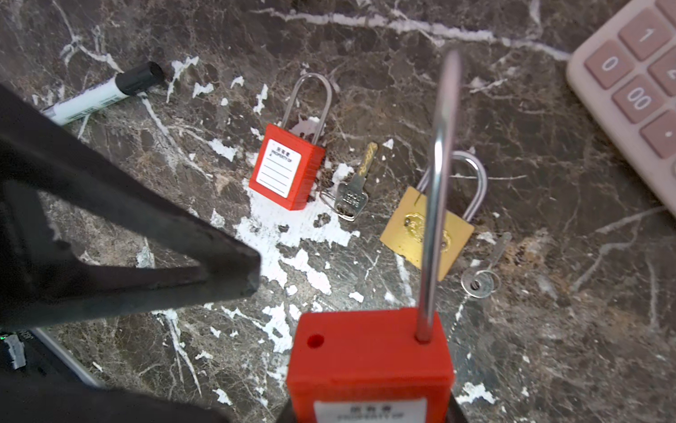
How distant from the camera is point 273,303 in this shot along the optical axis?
24.7 centimetres

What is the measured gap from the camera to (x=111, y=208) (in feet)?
0.268

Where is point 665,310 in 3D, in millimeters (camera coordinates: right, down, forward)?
(184, 51, 148)

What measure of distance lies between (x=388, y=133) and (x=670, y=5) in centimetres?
14.7

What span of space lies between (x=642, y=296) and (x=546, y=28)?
153 mm

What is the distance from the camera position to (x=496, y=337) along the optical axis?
18.3cm

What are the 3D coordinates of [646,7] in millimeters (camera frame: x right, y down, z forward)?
(149, -92, 138)

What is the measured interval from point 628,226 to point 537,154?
0.062 metres

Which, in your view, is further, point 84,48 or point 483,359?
point 84,48

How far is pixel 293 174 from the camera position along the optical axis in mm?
213

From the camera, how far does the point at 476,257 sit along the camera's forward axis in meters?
0.186

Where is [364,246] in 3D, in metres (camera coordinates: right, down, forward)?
(0.020, 0.024, 0.216)

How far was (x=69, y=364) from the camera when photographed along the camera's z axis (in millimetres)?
351

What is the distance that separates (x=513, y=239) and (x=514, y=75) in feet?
0.301

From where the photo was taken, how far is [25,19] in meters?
0.340

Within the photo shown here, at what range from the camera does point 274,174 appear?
0.218 meters

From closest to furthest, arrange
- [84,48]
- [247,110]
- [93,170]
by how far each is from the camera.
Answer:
[93,170] < [247,110] < [84,48]

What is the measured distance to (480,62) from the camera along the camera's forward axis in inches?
7.19

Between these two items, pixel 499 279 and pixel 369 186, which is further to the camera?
pixel 369 186

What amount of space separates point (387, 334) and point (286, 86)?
203 millimetres

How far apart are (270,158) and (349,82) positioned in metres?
0.073

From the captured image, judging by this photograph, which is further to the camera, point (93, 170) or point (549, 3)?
point (549, 3)

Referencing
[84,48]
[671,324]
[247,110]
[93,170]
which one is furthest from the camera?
[84,48]
